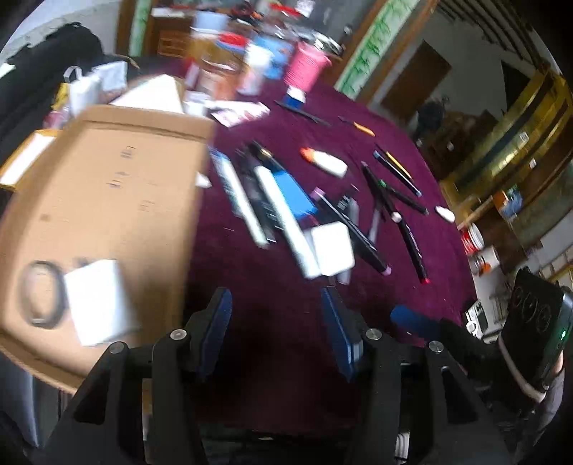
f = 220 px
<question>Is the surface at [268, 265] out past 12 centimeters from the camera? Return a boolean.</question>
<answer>True</answer>
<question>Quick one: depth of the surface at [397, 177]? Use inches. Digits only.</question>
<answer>17.7</answer>
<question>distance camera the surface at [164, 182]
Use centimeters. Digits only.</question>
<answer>21.1</answer>
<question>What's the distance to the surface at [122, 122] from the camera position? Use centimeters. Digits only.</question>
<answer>20.5</answer>
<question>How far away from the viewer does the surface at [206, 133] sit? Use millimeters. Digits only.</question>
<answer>242</answer>
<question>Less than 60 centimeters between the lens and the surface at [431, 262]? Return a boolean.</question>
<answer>True</answer>
